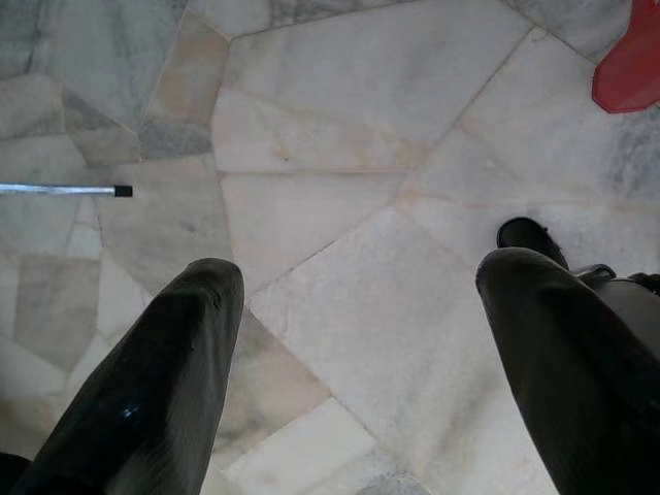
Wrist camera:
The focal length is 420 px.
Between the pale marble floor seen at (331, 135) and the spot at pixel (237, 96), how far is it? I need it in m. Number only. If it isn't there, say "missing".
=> 0.185
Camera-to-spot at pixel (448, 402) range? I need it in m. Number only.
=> 0.651
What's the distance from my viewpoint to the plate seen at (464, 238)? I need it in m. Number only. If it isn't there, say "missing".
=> missing
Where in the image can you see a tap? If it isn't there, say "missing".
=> missing
